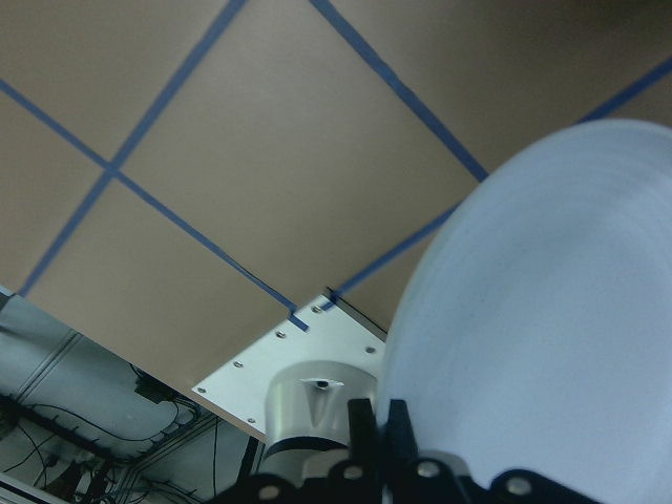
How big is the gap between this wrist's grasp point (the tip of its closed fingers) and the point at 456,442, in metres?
0.079

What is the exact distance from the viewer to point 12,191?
473mm

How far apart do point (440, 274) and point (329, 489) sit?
11.2cm

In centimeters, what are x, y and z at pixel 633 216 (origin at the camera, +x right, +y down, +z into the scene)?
(13.3, -1.7, 21.9)

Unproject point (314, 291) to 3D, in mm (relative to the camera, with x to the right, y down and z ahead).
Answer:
(-25, 38, 497)

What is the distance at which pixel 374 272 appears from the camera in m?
0.472

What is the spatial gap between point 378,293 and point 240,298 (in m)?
0.148

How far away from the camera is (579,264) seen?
22.2cm

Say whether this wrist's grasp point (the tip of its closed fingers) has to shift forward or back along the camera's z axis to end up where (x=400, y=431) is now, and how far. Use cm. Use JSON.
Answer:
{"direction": "back", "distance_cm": 2.6}

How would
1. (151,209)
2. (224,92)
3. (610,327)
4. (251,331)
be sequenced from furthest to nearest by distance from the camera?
(251,331) → (151,209) → (224,92) → (610,327)

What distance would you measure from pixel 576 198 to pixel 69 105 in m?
0.397

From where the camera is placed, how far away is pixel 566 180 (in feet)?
0.668

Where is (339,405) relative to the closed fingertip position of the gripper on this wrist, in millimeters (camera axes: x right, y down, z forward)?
(-11, 109, 372)

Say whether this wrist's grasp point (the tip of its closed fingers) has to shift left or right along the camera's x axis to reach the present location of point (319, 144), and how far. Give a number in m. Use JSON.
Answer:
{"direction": "left", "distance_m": 0.028}

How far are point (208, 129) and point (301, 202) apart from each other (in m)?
0.099

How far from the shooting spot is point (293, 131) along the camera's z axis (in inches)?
15.59

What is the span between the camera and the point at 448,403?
0.222 m

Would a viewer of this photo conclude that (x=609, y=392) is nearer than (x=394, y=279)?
Yes

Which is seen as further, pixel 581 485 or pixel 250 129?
pixel 250 129

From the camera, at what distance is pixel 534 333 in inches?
8.87

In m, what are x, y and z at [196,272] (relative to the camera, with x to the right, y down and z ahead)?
(-0.147, 0.019, 0.506)

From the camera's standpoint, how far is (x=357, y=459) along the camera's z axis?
118 mm

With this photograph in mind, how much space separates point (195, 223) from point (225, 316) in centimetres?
12.4

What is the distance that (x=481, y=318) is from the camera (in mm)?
221

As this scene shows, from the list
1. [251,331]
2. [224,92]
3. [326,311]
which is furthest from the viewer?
[251,331]

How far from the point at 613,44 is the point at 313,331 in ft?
1.177

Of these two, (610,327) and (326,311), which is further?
(326,311)
